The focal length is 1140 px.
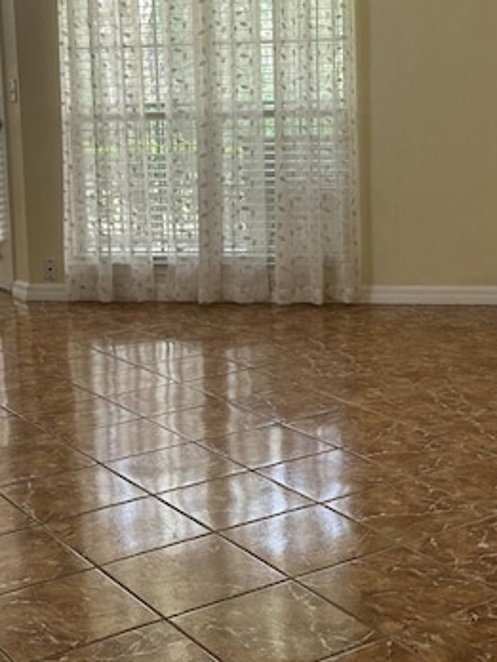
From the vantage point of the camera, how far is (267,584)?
8.82 ft

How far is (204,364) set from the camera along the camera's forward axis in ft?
15.5

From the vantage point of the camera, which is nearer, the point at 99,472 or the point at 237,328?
the point at 99,472

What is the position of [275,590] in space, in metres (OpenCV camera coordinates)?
(0.06, 0.59, 2.65)

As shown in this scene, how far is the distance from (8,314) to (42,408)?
67.8 inches

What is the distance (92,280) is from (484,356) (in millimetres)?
2243

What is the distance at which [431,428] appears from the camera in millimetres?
3739

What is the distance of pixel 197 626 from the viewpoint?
2504mm

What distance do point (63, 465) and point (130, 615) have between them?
1063 mm

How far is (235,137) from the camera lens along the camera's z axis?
18.4 feet

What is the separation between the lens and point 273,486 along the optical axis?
10.9 feet

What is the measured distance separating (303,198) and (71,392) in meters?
1.75

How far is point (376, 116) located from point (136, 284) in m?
1.51

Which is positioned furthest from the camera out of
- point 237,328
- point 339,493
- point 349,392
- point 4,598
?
point 237,328

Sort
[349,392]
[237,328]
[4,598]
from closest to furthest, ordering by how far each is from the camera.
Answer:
[4,598]
[349,392]
[237,328]

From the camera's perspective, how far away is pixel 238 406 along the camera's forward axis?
4117 millimetres

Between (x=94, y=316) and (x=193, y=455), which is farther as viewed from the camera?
(x=94, y=316)

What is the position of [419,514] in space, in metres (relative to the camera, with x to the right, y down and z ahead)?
(0.45, 0.48, 3.04)

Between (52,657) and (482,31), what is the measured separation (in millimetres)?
3879

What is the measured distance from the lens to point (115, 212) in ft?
19.1

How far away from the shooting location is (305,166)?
552cm

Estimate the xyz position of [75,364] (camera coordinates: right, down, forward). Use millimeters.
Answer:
(-722, 133, 4773)

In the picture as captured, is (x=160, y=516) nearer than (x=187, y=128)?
Yes
